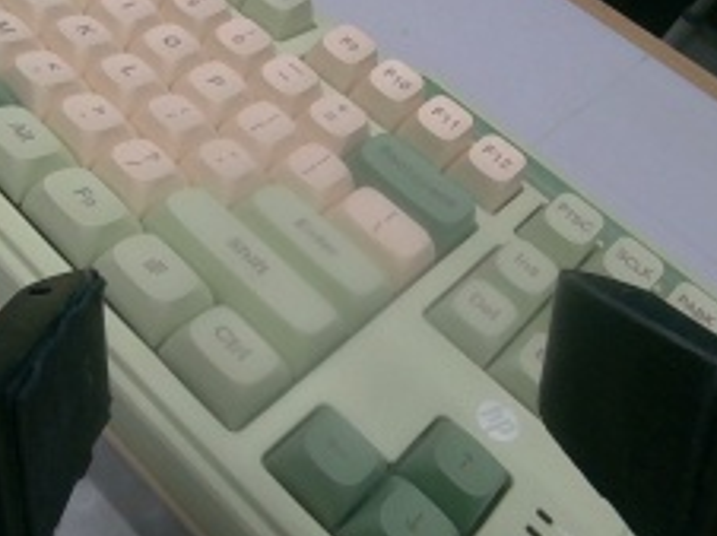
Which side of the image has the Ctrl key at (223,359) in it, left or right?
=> left
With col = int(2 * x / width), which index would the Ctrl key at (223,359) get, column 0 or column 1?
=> column 0
